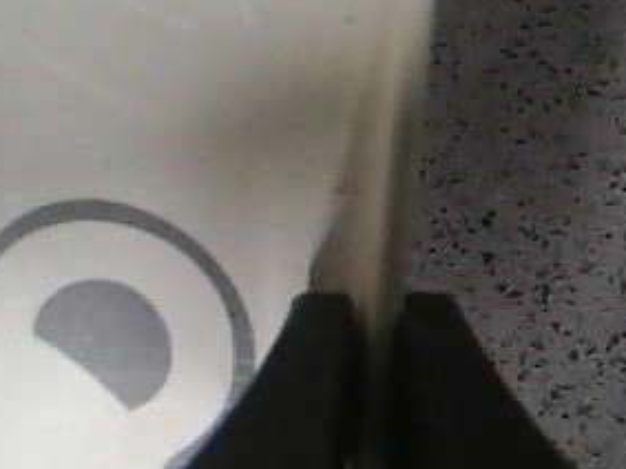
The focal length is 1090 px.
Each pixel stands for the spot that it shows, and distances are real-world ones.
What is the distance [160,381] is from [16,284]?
21 mm

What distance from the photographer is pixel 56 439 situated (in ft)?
0.47

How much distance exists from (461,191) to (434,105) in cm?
2.1

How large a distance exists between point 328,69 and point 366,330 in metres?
0.03

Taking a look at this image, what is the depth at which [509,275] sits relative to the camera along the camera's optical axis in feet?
0.83

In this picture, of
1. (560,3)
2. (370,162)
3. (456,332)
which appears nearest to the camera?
(456,332)

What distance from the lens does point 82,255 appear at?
139 millimetres

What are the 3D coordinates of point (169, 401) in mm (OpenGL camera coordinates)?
(-17, -20, -140)

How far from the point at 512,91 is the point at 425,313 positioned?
0.15 meters

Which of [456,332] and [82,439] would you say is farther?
[82,439]

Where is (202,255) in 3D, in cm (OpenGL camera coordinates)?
(-1.3, -0.2, -13.8)

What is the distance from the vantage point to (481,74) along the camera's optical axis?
0.25 m

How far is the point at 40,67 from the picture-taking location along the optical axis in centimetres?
13.7

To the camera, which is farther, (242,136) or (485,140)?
(485,140)

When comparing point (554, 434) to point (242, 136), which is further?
point (554, 434)

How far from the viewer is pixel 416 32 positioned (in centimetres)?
12.8

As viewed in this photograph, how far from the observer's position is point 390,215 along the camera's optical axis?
12.8 cm

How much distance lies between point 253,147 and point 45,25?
0.03 m

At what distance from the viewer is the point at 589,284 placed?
25.1cm

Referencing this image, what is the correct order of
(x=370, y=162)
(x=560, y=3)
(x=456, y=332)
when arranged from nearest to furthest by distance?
(x=456, y=332) < (x=370, y=162) < (x=560, y=3)

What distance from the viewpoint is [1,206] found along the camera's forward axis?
0.14 metres

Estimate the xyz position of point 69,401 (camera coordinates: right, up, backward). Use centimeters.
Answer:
(-3.0, -2.0, -14.2)

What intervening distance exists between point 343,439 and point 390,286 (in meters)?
0.03
